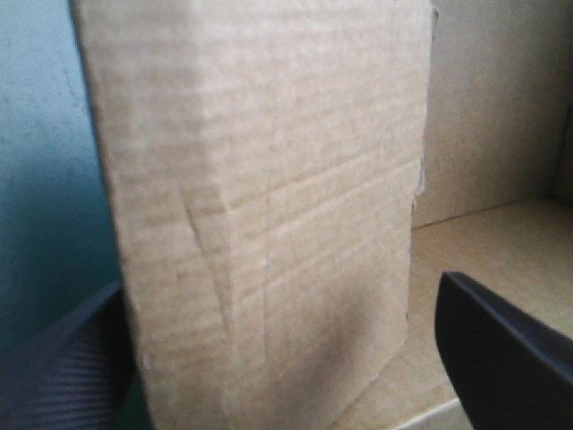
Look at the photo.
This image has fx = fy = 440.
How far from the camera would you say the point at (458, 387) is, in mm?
About 108 millimeters.

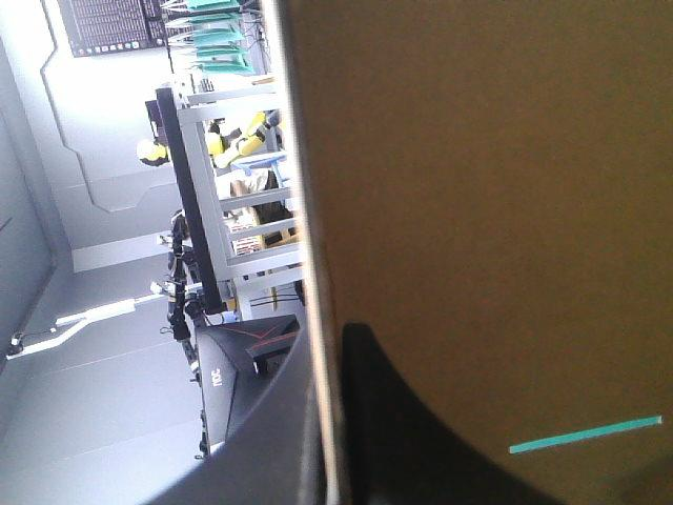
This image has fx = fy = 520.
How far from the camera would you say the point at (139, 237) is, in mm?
About 5136 millimeters.

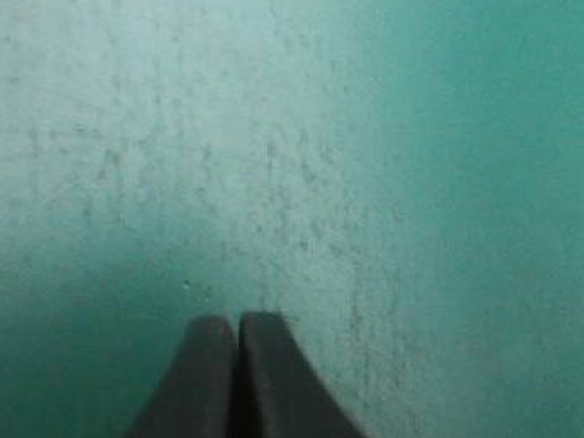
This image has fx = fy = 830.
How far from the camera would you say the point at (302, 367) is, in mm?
About 101 millimeters.

